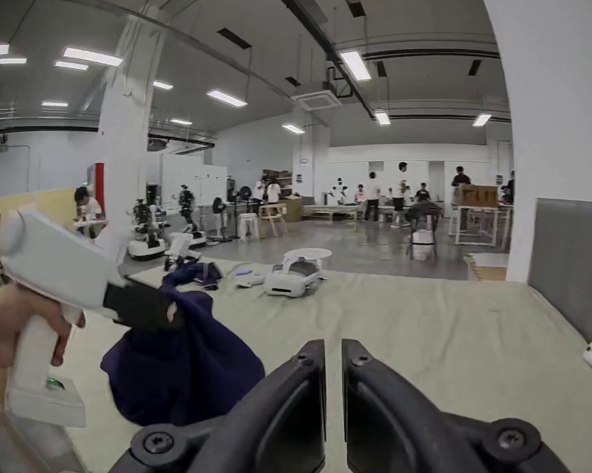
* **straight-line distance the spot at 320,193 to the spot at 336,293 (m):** 7.04
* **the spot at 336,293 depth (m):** 0.87
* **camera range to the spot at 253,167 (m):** 8.48
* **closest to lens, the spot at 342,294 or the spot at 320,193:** spot at 342,294
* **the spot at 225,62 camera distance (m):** 4.61
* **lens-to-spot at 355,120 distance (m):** 7.22
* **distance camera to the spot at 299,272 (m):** 0.90
